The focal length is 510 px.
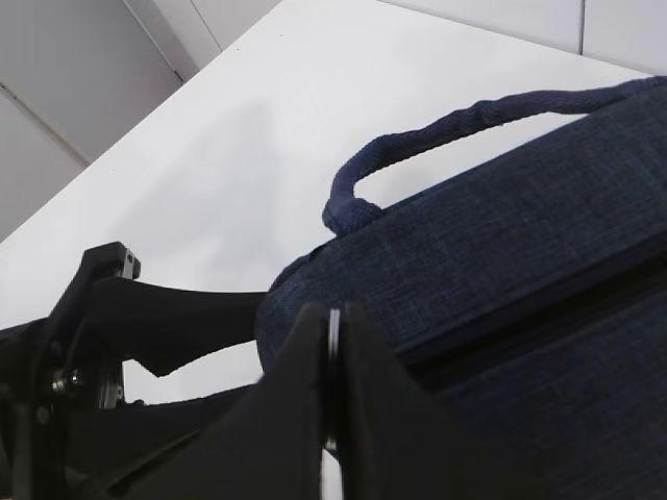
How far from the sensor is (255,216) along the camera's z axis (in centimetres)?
50.5

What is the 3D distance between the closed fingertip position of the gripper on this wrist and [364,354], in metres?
0.030

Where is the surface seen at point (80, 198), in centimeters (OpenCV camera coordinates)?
(-31.4, -4.0, 63.3)

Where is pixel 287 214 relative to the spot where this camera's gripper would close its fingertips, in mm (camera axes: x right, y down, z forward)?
(-46, -42, 371)

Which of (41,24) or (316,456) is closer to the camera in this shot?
(316,456)

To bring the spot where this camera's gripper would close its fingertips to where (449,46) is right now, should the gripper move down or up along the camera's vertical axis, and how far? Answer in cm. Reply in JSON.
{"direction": "up", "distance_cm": 21.9}

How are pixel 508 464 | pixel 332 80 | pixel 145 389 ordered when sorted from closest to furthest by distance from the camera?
pixel 508 464
pixel 145 389
pixel 332 80

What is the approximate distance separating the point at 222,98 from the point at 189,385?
0.364m

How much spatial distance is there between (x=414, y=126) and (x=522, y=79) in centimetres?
10.6

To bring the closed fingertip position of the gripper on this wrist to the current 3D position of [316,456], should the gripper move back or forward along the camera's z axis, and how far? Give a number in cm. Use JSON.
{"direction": "back", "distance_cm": 5.7}

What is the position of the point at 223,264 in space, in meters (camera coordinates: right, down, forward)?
(-0.107, 0.031, 0.486)

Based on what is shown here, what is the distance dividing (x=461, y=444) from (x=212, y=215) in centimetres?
48.7

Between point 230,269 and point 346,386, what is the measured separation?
0.402 meters

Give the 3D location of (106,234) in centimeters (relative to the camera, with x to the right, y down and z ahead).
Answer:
(-25.6, 0.4, 57.4)

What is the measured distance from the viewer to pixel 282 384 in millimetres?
82

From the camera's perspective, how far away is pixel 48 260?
1.930 ft

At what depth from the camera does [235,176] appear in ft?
1.806

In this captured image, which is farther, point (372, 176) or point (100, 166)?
point (100, 166)

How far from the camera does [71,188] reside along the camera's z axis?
0.654 metres

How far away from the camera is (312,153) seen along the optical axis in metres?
0.526

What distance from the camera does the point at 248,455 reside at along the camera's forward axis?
0.210 ft

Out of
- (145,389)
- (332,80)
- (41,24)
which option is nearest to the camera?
(145,389)

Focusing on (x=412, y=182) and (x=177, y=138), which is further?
(x=177, y=138)

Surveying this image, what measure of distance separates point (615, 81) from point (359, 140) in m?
0.229

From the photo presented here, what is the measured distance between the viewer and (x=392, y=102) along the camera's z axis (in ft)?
1.720

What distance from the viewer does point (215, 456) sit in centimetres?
6.4

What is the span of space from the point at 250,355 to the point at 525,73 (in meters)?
0.356
